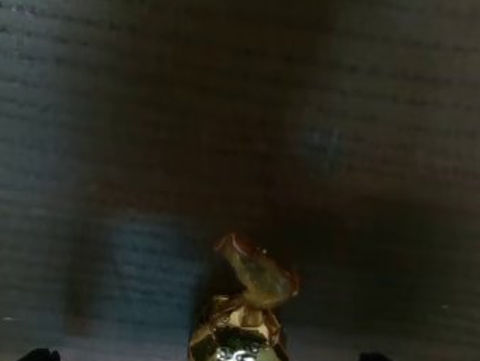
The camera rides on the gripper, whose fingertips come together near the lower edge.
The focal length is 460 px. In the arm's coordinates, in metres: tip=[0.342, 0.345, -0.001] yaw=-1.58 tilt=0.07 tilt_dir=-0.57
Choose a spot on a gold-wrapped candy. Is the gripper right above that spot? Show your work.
Gold-wrapped candy: pixel (237, 356)
Where the gripper would land: (214, 353)
Error right in the image: about 0.005 m
Error up in the image: about 0.004 m
Image right, in the arm's axes = (cos(yaw), sin(yaw)) = (cos(-1.58), sin(-1.58)) = (-0.009, -1.000)
Image up, in the arm's axes = (-sin(yaw), cos(yaw)) = (1.000, -0.009)
Move = error right * image right + error up * image up = 0.005 * (-0.009, -1.000) + 0.004 * (1.000, -0.009) = (0.004, -0.005) m
New position = tip + move = (0.342, 0.345) + (0.004, -0.005) = (0.346, 0.340) m
Distance to move = sqrt(0.004^2 + (-0.005)^2) = 0.006 m
Lined up (within 0.02 m)? 0.006 < 0.02, so yes
